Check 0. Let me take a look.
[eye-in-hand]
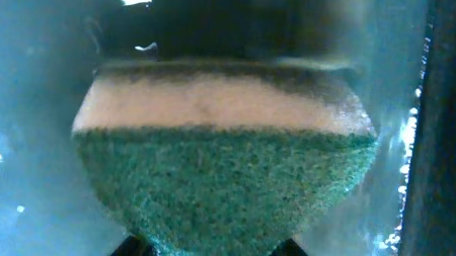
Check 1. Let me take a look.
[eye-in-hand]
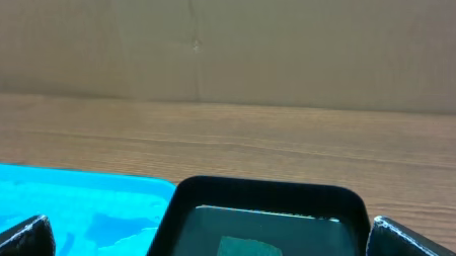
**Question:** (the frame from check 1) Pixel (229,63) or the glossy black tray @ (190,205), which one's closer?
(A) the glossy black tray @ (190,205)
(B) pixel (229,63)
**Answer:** (A)

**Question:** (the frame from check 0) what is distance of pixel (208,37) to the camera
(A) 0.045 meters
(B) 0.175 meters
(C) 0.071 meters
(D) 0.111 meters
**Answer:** (C)

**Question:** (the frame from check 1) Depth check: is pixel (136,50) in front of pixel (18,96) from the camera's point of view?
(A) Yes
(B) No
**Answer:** (A)

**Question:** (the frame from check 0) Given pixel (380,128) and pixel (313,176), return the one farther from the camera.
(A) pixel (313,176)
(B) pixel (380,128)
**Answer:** (B)

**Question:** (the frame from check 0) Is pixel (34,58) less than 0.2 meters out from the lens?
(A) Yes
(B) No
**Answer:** (A)

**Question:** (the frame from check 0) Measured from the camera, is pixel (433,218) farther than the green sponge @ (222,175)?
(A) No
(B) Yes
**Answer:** (B)

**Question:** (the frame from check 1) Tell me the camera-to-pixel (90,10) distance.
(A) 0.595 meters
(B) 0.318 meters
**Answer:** (A)

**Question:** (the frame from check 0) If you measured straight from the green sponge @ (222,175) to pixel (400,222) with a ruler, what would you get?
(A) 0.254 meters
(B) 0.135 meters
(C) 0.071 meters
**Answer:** (C)

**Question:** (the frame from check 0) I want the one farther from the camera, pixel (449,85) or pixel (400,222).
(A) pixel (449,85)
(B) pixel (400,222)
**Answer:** (B)

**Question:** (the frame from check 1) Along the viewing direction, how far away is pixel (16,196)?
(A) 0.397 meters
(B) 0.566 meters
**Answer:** (A)

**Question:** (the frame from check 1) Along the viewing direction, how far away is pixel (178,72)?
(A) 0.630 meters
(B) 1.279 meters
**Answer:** (A)

